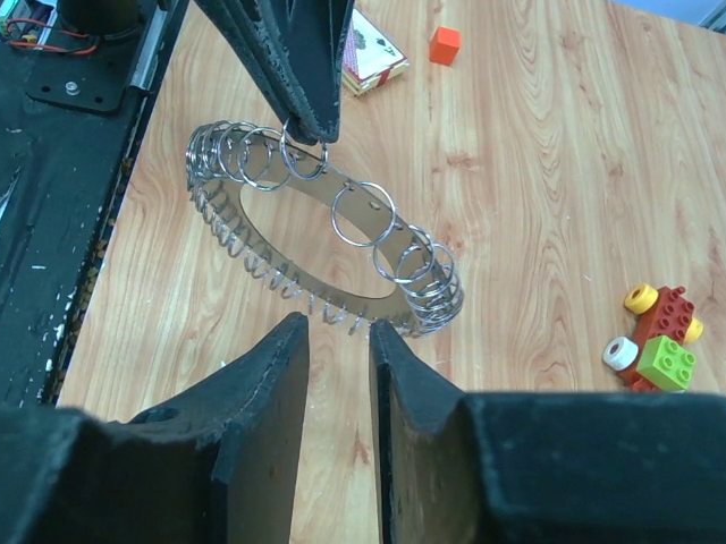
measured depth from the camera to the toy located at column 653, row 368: 376 mm.
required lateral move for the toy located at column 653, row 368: Right.
